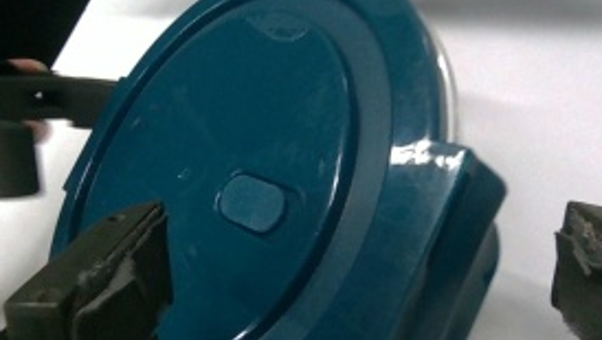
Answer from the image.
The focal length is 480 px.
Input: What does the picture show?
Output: A round, dark teal-lidded container is seen close up on a white surface, with dark gripper fingers at the edges.
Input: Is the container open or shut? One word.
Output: Shut
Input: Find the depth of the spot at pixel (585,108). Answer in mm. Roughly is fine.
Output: Approximately 144 mm.
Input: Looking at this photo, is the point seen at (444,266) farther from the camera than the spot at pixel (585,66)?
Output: Nope.
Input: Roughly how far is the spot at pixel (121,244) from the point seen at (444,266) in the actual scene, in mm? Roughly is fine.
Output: Looks like 57 mm.
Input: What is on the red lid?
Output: The lid is actually dark teal blue, and it has a small rounded tab near its middle.
